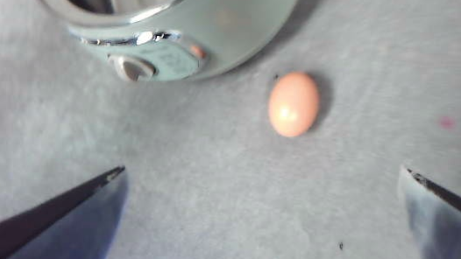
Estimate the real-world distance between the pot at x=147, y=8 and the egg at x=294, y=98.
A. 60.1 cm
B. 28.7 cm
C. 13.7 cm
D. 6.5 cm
C. 13.7 cm
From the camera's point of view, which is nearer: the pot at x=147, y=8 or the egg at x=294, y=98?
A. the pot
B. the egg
A. the pot
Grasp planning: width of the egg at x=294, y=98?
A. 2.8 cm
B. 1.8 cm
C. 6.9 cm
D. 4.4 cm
D. 4.4 cm
